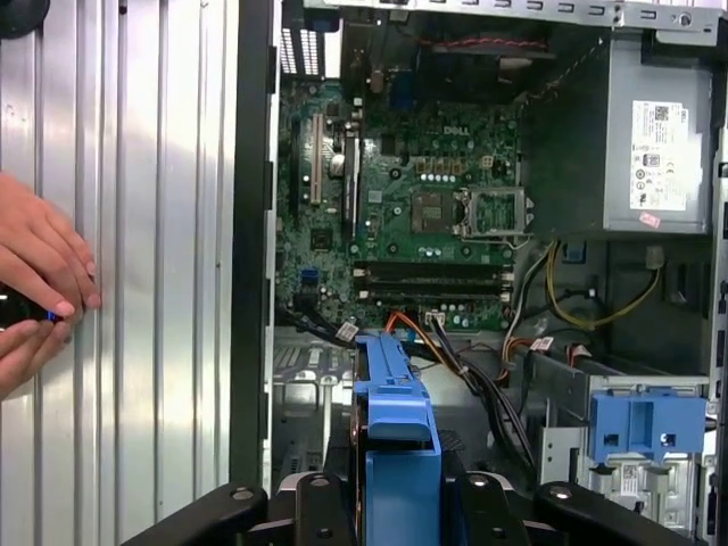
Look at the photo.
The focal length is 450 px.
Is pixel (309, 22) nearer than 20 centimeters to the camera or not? No.
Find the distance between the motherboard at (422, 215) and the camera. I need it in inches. 17.8 inches.
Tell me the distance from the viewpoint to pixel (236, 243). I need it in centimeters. 28.9 centimeters.
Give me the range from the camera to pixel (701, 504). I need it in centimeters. 32.7 centimeters.
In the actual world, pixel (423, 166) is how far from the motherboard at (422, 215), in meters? 0.048 meters.
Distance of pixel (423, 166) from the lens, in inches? 17.6 inches.
